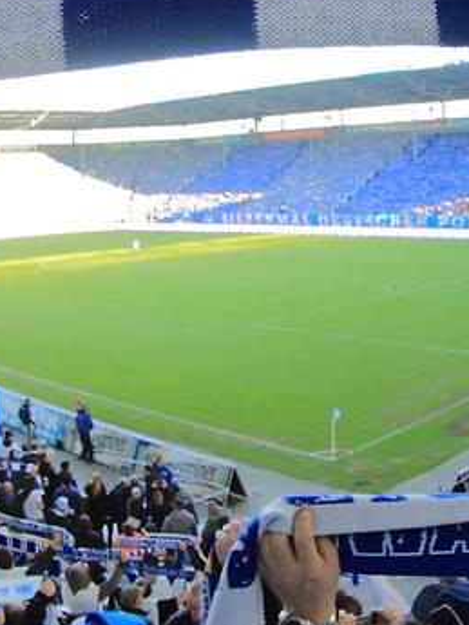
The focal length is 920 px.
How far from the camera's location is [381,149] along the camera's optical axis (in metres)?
61.2

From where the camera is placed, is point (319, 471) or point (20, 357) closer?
point (319, 471)

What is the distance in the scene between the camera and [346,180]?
195 ft

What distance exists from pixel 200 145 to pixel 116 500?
211 feet

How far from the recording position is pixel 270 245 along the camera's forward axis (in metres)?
42.8

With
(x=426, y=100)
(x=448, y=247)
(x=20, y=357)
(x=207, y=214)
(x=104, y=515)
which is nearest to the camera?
(x=104, y=515)

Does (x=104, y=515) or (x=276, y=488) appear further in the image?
(x=276, y=488)

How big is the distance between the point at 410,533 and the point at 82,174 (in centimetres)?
7095

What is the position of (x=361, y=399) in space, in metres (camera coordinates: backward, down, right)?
(-16.92, 1.59, 2.33)

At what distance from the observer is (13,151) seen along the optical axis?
6947 cm

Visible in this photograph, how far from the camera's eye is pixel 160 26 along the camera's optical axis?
112cm

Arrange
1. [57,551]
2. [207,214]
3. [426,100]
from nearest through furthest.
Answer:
[57,551], [426,100], [207,214]

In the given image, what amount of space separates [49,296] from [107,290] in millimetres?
1822

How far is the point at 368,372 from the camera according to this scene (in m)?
18.8

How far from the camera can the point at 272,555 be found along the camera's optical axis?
1124 mm

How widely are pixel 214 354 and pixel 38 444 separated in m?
6.63

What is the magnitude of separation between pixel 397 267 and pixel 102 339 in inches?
549

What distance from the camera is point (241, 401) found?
675 inches

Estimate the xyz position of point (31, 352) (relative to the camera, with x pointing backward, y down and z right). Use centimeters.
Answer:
(-2188, 90, -470)

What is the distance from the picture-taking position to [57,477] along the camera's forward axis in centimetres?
1096

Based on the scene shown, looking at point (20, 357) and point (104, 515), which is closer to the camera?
point (104, 515)

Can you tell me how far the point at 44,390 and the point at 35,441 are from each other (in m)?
3.38

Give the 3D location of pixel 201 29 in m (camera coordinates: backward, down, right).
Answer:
(-1.13, -0.35, -0.04)
